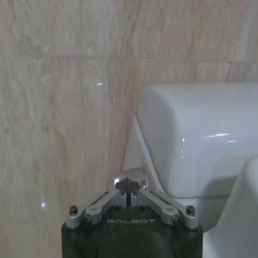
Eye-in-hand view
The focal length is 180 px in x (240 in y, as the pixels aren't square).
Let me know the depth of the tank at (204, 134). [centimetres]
~19.6 centimetres
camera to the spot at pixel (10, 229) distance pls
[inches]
~16.2 inches
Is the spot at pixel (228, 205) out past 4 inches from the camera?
Yes
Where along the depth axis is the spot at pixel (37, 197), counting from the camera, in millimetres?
~389 millimetres
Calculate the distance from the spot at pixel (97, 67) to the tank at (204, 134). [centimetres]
~19.6 centimetres
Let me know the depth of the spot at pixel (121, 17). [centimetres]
~28.4 centimetres
